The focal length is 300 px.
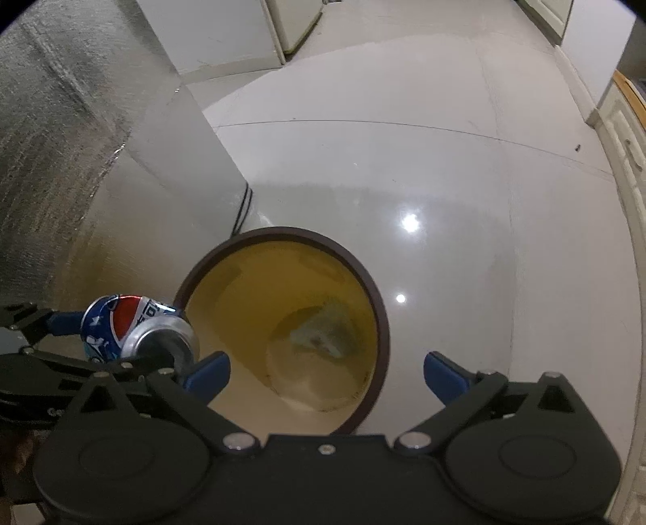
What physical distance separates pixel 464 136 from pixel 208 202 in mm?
618

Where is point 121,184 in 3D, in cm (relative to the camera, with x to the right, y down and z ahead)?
(-26.2, -12.1, 29.7)

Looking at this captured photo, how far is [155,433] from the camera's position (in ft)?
0.174

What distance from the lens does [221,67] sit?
0.856 metres

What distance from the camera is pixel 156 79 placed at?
30.0cm

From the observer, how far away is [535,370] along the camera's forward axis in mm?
458

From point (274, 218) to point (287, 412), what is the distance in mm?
403

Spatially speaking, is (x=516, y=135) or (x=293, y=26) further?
(x=293, y=26)

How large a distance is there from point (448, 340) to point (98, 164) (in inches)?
23.58

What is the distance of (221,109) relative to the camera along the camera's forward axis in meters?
0.820

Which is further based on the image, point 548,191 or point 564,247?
point 548,191

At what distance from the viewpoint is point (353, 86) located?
2.473 ft

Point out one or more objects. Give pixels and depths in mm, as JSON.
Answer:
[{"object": "pale crumpled wrapper", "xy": [323, 331], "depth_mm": 527}, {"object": "glossy tiled floor", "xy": [404, 162], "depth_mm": 640}, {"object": "bin", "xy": [382, 319], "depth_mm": 280}]

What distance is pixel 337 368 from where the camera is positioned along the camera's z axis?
0.522 m

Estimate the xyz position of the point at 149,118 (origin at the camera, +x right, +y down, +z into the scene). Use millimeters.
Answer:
(-248, -223, 314)

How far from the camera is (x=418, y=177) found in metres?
0.621

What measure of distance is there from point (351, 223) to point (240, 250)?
318mm

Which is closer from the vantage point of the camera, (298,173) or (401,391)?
(401,391)
